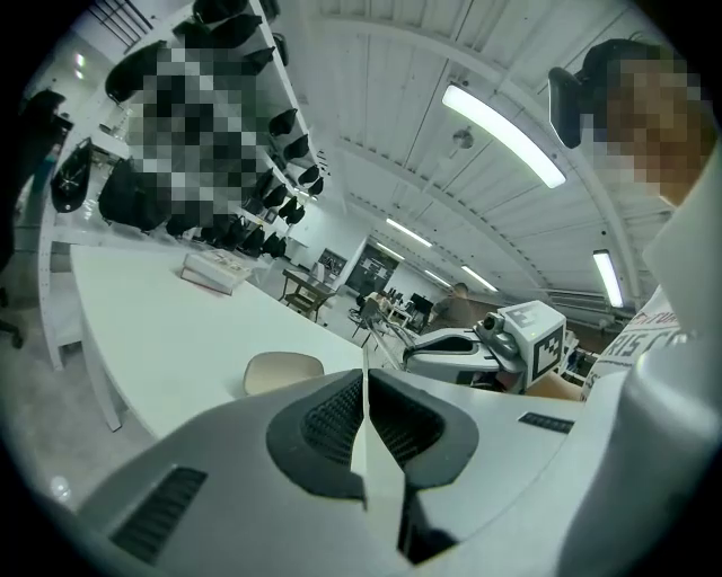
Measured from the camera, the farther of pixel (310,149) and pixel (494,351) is pixel (310,149).
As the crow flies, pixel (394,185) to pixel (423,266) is 2.2 metres.
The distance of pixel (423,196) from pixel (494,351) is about 3.3 metres.
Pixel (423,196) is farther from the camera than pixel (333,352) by 2.3 metres.
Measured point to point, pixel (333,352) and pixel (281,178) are 1.4 metres apart.
